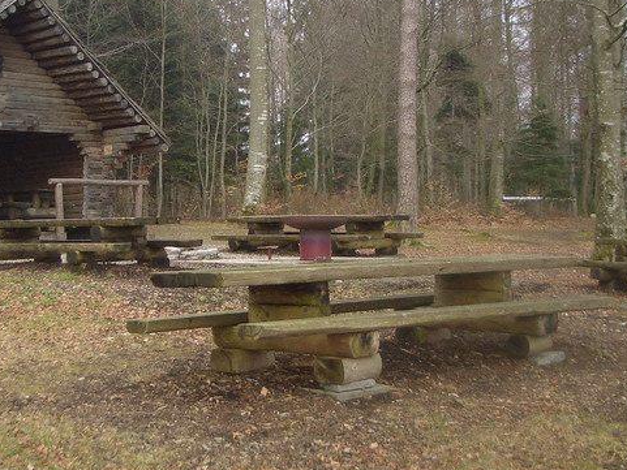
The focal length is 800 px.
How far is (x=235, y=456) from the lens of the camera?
4.51 m

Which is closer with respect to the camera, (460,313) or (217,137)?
(460,313)

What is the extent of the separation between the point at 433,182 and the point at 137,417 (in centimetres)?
2403

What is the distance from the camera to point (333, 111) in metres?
33.8

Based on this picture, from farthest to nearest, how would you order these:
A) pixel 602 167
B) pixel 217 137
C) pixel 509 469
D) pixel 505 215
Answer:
pixel 217 137
pixel 505 215
pixel 602 167
pixel 509 469

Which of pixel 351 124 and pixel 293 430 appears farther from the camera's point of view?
pixel 351 124

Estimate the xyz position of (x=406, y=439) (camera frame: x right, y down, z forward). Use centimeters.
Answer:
(55, 124, 493)

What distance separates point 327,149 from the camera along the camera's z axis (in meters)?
37.3

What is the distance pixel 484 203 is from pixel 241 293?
71.1 feet

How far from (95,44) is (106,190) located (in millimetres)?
12925

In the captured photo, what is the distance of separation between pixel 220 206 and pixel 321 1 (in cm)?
1003

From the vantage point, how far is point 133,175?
3283 cm

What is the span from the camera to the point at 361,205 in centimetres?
3018

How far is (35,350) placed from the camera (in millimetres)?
6966

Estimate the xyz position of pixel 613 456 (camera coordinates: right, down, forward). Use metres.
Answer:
(1.75, 1.30, 4.90)

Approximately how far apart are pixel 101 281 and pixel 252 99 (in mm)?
7563

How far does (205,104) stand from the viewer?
3186 cm

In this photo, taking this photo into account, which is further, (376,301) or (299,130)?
(299,130)

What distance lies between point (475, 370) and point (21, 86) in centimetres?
1285

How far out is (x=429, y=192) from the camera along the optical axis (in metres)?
27.4

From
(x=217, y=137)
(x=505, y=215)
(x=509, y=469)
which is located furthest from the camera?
(x=217, y=137)

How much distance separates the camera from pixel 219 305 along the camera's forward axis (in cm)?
918

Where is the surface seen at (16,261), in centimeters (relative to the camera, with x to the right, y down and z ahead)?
(-485, 43, 1270)
